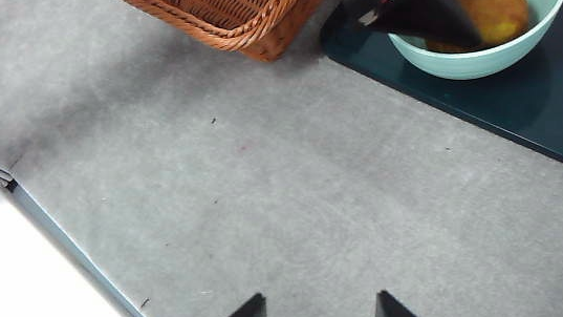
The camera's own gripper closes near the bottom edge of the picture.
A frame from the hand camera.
Input: How far is the bowl at (499, 55) from the fingertips, broken down into sideways, up-down and forward-back? Report lengths in inches.
Output: right 4.3, up 1.8, forward 7.8
Input: If the hand keeps moving straight where it points, how far until the fingertips are level with the yellowish fruit at (489, 9)? Report lengths in inches.
Output: 9.1
Input: Do I correct left or right to get aligned with the yellowish fruit at (489, 9)?
Output: right
Input: Based on the wrist camera, what up or down move of the end effector aligns it with the yellowish fruit at (489, 9)? Report lengths in inches.
Output: up 2.9
